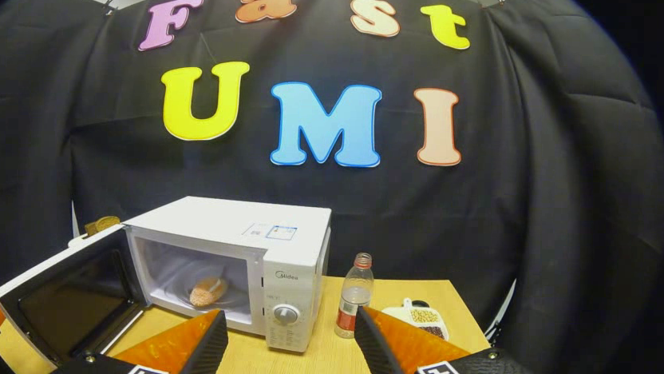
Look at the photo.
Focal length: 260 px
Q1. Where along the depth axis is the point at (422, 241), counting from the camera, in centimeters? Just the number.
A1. 80.5

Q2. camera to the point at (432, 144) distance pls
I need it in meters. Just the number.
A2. 0.780

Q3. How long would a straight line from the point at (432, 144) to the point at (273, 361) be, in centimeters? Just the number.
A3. 79.5

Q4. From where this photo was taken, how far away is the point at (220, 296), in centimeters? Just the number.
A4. 47.8

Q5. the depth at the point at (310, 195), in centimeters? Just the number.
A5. 78.8

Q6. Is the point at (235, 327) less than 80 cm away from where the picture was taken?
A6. Yes.

